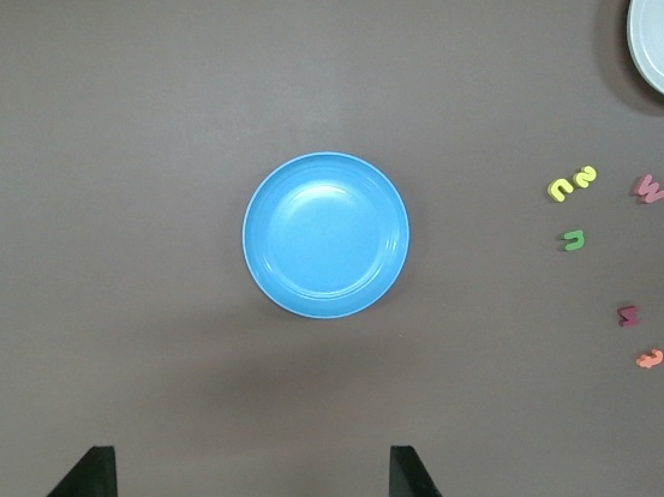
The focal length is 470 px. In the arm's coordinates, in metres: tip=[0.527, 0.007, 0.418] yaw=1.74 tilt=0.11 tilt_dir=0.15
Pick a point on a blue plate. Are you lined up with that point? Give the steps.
Blue plate: at (325, 232)
Spot straight below the gripper: (275, 263)
Gap right in the picture: about 0.062 m
Gap up in the picture: about 0.036 m
Picture right, in the arm's axes = (cos(yaw), sin(yaw)) = (cos(1.74), sin(1.74)) = (-0.168, 0.986)
Picture up, in the arm's axes = (-sin(yaw), cos(yaw)) = (-0.986, -0.168)
Move = gap right * picture right + gap up * picture up = 0.062 * (-0.168, 0.986) + 0.036 * (-0.986, -0.168) = (-0.046, 0.055) m
Target = tip + move = (0.527, 0.007) + (-0.046, 0.055) = (0.481, 0.062) m
Length of the move = sqrt((-0.046)^2 + 0.055^2) = 0.072 m
Lined up (within 0.02 m)? 0.072 >= 0.02, so no
